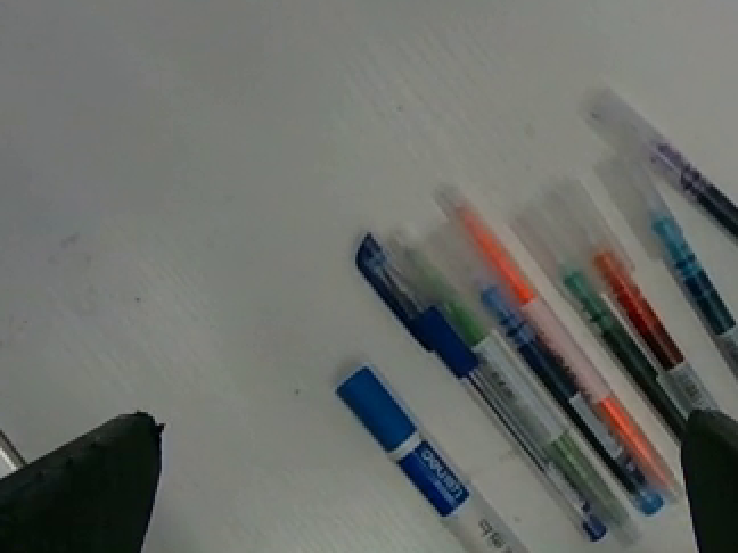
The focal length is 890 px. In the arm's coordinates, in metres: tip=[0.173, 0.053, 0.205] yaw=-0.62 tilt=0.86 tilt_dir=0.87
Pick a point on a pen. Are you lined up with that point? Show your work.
Pen: pixel (502, 401)
Where the gripper would land, going straight down: (401, 368)
Error right in the image ≈ 0.040 m
Error up in the image ≈ -0.012 m
Image right, in the arm's axes = (cos(yaw), sin(yaw)) = (cos(-0.62), sin(-0.62)) = (0.814, -0.581)
Image up, in the arm's axes = (-sin(yaw), cos(yaw)) = (0.581, 0.814)
Move = error right × image right + error up × image up = 0.040 × (0.814, -0.581) + (-0.012) × (0.581, 0.814) = (0.026, -0.033) m
New position = tip + move = (0.173, 0.053) + (0.026, -0.033) = (0.199, 0.020) m
Length of the move = √(0.026² + (-0.033)²) = 0.042 m
Lined up (within 0.02 m)? 0.042 ≥ 0.02, so no
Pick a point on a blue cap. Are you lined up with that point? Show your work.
Blue cap: pixel (376, 408)
Where the gripper would land, going straight down: (401, 368)
Error right in the image ≈ -0.010 m
Error up in the image ≈ -0.014 m
Image right, in the arm's axes = (cos(yaw), sin(yaw)) = (cos(-0.62), sin(-0.62)) = (0.814, -0.581)
Image up, in the arm's axes = (-sin(yaw), cos(yaw)) = (0.581, 0.814)
Move = error right × image right + error up × image up = -0.010 × (0.814, -0.581) + (-0.014) × (0.581, 0.814) = (-0.016, -0.006) m
New position = tip + move = (0.173, 0.053) + (-0.016, -0.006) = (0.157, 0.047) m
Length of the move = √((-0.016)² + (-0.006)²) = 0.017 m
Lined up (within 0.02 m)? 0.017 < 0.02, so yes
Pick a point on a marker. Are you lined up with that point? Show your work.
Marker: pixel (477, 526)
Where the gripper would land, going straight down: (401, 368)
Error right in the image ≈ 0.031 m
Error up in the image ≈ -0.062 m
Image right, in the arm's axes = (cos(yaw), sin(yaw)) = (cos(-0.62), sin(-0.62)) = (0.814, -0.581)
Image up, in the arm's axes = (-sin(yaw), cos(yaw)) = (0.581, 0.814)
Move = error right × image right + error up × image up = 0.031 × (0.814, -0.581) + (-0.062) × (0.581, 0.814) = (-0.011, -0.068) m
New position = tip + move = (0.173, 0.053) + (-0.011, -0.068) = (0.162, -0.015) m
Length of the move = √((-0.011)² + (-0.068)²) = 0.069 m
Lined up (within 0.02 m)? 0.069 ≥ 0.02, so no
